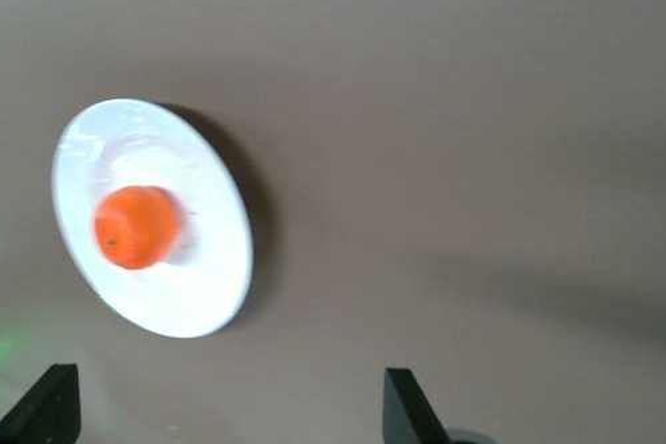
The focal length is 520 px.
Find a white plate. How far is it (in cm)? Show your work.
Location: (122, 142)
Edge pixels: (95, 104), (210, 333)
Size in the image = √((210 − 95)² + (333 − 104)²) = 256 px
Actual size ≈ 22.2 cm
Depth = focal length × actual size / size in the image = 520 × 22.2 / 256 = 45.1 cm
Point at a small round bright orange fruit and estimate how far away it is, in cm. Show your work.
Location: (137, 222)
Edge pixels: (94, 228), (178, 228)
Size in the image = 178 − 94 = 84 px
Actual size ≈ 7.2 cm
Depth = focal length × actual size / size in the image = 520 × 7.2 / 84 = 44.6 cm
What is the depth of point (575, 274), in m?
0.328
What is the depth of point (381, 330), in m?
0.413
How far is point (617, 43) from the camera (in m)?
0.281
